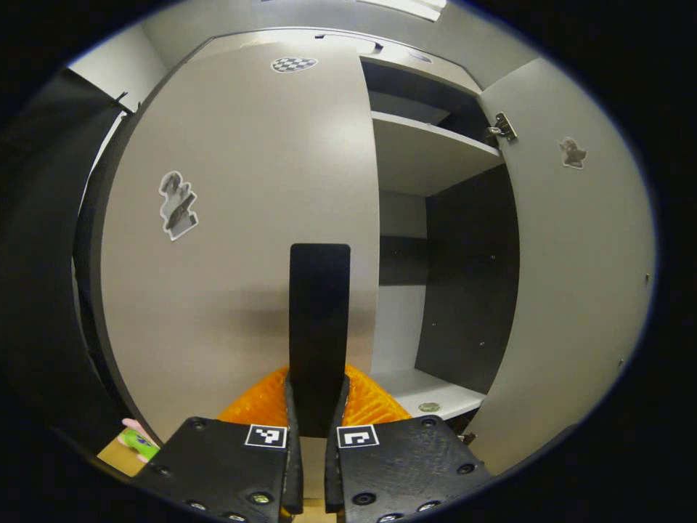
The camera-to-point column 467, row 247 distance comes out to 37 cm.
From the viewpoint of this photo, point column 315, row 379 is 11 cm away.
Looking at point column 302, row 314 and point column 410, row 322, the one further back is point column 410, row 322.
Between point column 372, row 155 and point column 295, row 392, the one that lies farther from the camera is point column 372, row 155.
